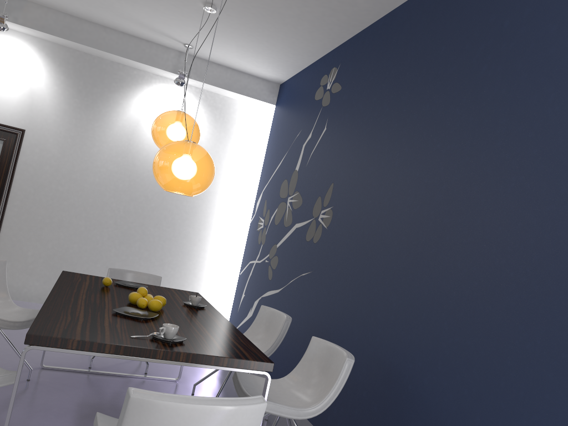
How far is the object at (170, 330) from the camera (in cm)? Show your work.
Edges: (159, 329), (178, 329)
Real size ≈ 9.7 cm
Apparent size = 178 − 159 = 19 px
Focal length ≈ 490 px
Distance from the camera = focal length × real size / apparent size = 490 × 9.7 / 19 = 250.2 cm
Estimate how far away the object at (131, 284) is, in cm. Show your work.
Edges: (113, 282), (147, 287)
Real size ≈ 27.2 cm
Apparent size = √((147 − 113)² + (287 − 282)²) = 34 px
Distance from the camera = focal length × real size / apparent size = 490 × 27.2 / 34 = 392.0 cm
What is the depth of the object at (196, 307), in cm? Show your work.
Edges: (183, 302), (205, 307)
Real size ≈ 17.0 cm
Apparent size = √((205 − 183)² + (307 − 302)²) = 23 px
Distance from the camera = focal length × real size / apparent size = 490 × 17.0 / 23 = 362.2 cm
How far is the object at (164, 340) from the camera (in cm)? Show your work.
Edges: (151, 335), (185, 340)
Real size ≈ 17.5 cm
Apparent size = √((185 − 151)² + (340 − 335)²) = 34 px
Distance from the camera = focal length × real size / apparent size = 490 × 17.5 / 34 = 252.2 cm
